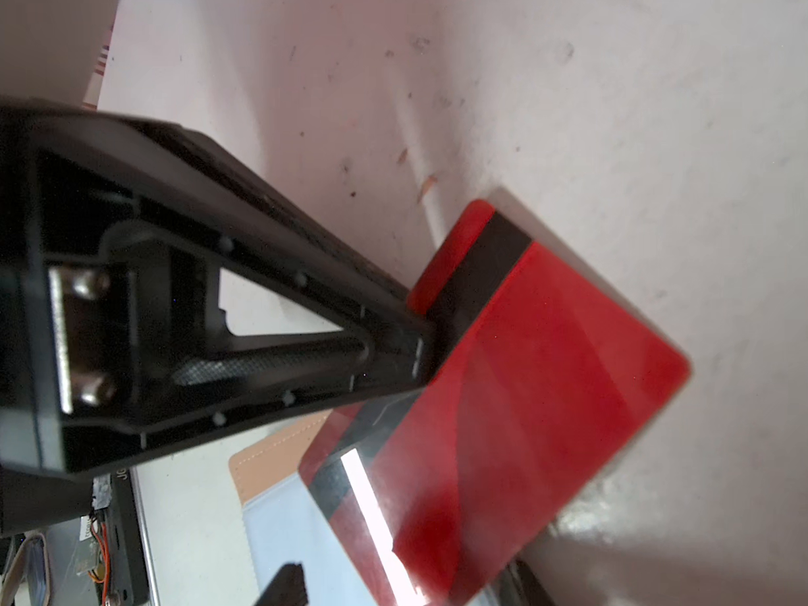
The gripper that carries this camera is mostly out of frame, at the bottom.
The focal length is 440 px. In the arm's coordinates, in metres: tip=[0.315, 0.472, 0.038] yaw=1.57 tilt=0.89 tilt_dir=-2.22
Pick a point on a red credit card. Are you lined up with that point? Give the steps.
Red credit card: at (436, 473)
Where the gripper would land if it went straight down: (435, 564)
Error right in the picture ~ 0.001 m
Error up in the picture ~ 0.020 m
Picture right, in the arm's axes = (cos(yaw), sin(yaw)) = (cos(1.57), sin(1.57)) = (0.001, 1.000)
Picture up, in the arm's axes = (-sin(yaw), cos(yaw)) = (-1.000, 0.001)
Move = error right * picture right + error up * picture up = 0.001 * (0.001, 1.000) + 0.020 * (-1.000, 0.001) = (-0.020, 0.001) m
New position = tip + move = (0.315, 0.472) + (-0.020, 0.001) = (0.295, 0.473) m
Distance to move = sqrt((-0.020)**2 + 0.001**2) = 0.02002 m
Lined up (within 0.02 m)? 0.02002 >= 0.02, so no
